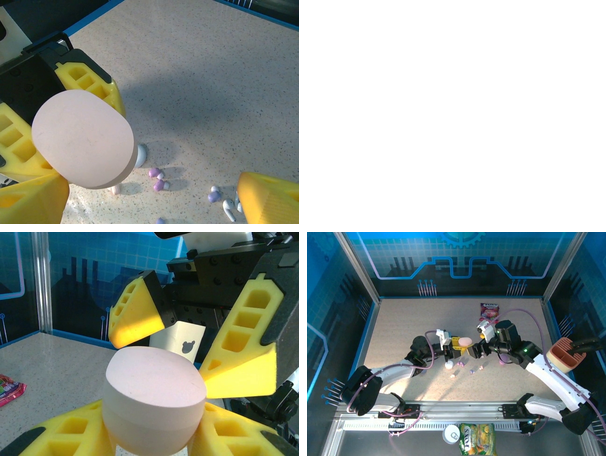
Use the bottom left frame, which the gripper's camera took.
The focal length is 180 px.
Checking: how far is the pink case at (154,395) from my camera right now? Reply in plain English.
5.6 cm.
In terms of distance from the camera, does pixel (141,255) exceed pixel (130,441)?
Yes
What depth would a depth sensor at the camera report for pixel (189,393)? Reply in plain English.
Roughly 6.2 cm from the viewpoint.
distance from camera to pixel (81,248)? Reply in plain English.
The camera is 65.4 cm from pixel (81,248).
